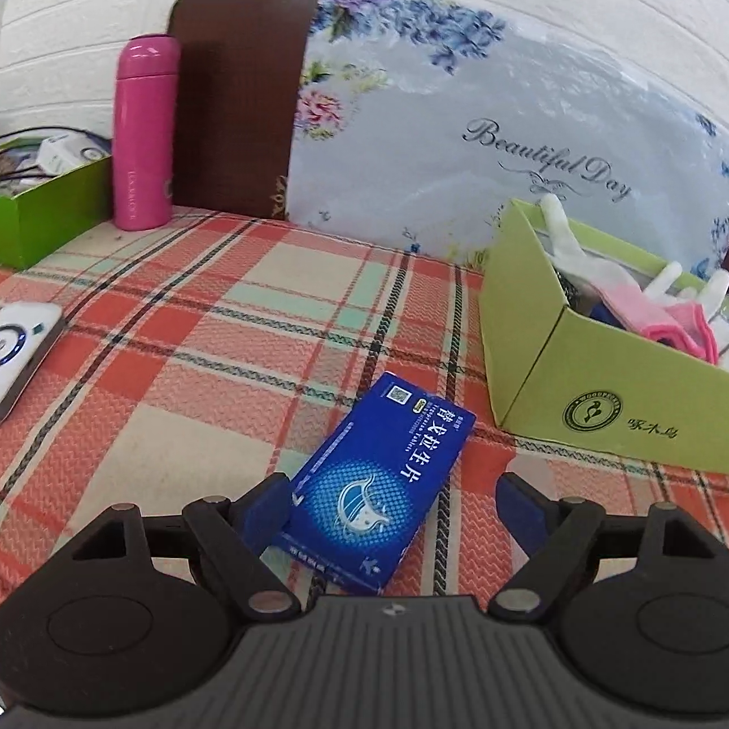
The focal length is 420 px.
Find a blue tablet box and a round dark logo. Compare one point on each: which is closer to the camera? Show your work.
Blue tablet box: at (365, 493), depth ≈ 16.8 cm
Round dark logo: at (591, 411), depth ≈ 21.6 cm
Comparison: 16.8 < 21.6
Closer to the camera: blue tablet box
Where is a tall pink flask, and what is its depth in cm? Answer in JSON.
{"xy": [149, 60], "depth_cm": 24.1}
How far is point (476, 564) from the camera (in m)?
0.17
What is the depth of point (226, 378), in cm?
21.7
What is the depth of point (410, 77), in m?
0.30
